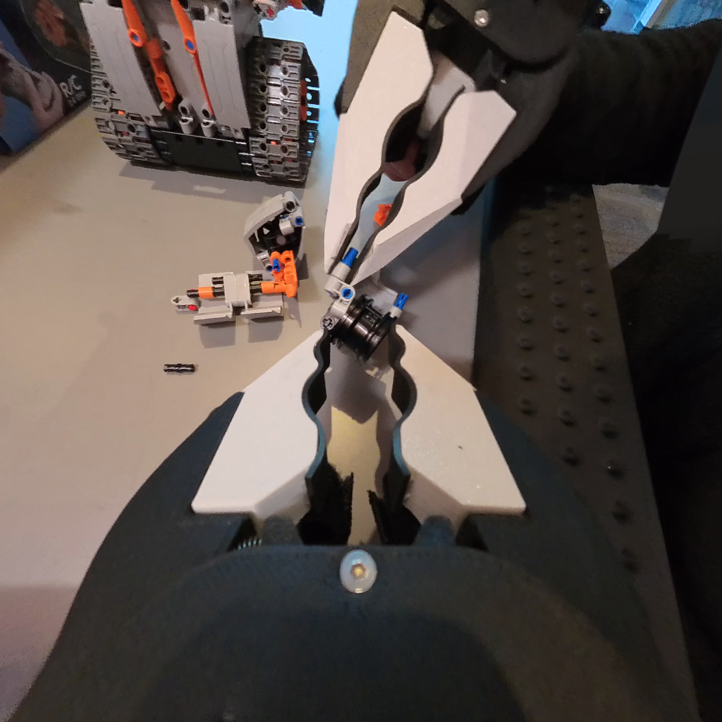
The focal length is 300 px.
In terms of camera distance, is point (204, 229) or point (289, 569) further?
point (204, 229)

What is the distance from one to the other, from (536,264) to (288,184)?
21.9 centimetres

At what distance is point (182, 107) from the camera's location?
22.6 cm

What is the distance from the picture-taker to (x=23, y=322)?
19.0 cm

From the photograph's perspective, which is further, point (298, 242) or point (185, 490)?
point (298, 242)

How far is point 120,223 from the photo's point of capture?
9.19 inches

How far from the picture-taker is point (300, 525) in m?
0.156

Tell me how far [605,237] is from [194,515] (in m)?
1.926

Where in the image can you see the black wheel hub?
[361, 326]

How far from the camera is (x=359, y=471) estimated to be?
0.170m

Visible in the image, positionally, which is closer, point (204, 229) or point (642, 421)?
point (642, 421)

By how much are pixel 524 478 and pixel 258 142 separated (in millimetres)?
282

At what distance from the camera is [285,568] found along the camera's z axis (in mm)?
49

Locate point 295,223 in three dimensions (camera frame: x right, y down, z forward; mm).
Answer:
(-43, -89, 196)

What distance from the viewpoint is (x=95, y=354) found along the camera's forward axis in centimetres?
18.5

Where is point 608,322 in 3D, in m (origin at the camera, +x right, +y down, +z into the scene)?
(0.172, -0.027, 0.211)

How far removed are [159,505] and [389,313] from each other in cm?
11.3

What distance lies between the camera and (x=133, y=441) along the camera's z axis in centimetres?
16.6
